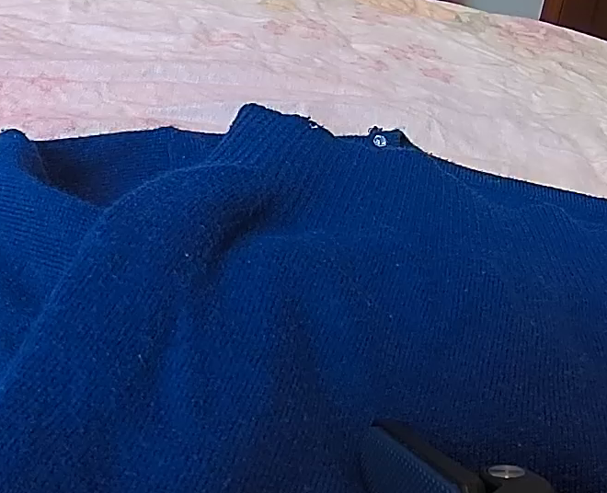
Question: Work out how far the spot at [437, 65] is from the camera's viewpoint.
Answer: 42.8 centimetres.

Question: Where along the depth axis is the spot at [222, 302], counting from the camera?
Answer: It's 16.0 centimetres away.

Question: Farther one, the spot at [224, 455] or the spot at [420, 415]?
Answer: My answer is the spot at [420, 415].

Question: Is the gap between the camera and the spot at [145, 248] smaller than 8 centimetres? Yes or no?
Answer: no

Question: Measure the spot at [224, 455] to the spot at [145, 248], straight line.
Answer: 5.6 centimetres

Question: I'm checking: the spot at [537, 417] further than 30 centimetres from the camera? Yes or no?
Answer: no

